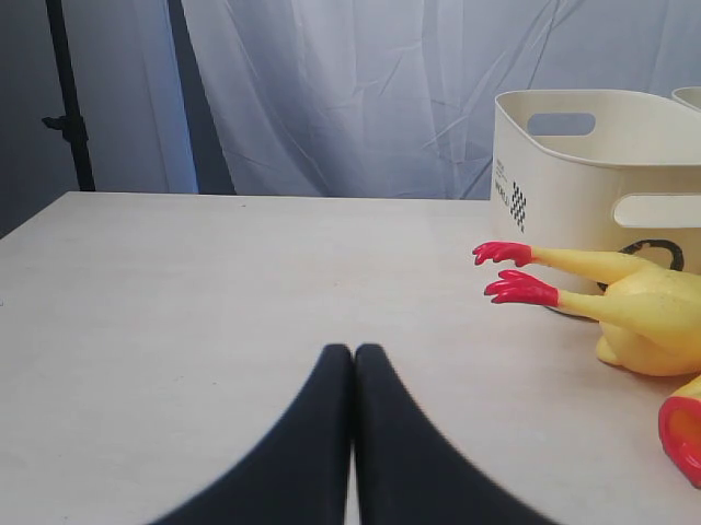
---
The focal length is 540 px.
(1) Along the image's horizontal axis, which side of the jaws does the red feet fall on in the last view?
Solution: right
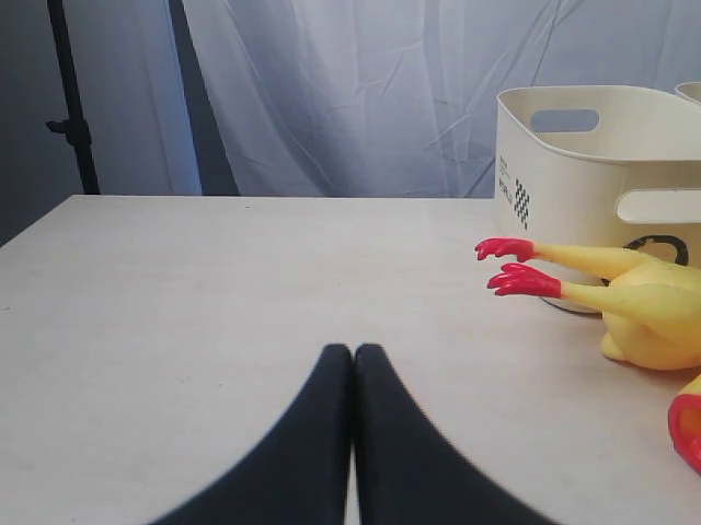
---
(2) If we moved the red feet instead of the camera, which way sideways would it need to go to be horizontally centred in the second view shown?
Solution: left
